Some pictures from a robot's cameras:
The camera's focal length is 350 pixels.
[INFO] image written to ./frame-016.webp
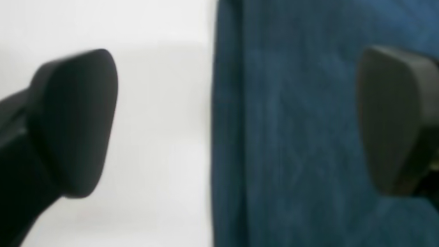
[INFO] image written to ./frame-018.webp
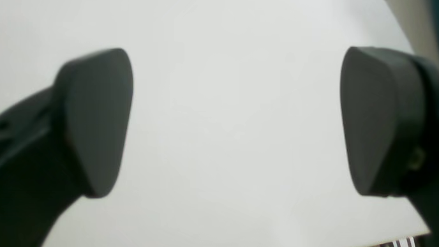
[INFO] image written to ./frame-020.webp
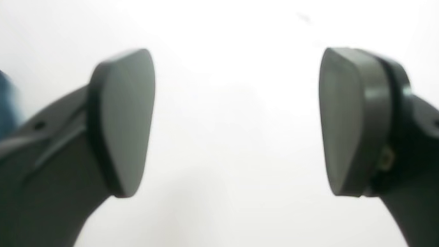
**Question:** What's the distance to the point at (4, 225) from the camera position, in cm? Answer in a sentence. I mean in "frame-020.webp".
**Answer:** I'd say 6.8 centimetres.

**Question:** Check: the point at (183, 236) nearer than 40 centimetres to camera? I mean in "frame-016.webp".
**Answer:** yep

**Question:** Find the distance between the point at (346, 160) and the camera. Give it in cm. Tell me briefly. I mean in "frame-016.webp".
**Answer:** 16.4 centimetres from the camera.

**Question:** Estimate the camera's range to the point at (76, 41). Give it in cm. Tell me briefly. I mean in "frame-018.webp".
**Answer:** Estimated at 25.3 centimetres.

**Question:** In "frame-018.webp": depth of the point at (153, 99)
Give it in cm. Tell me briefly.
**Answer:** Depth: 25.2 centimetres.

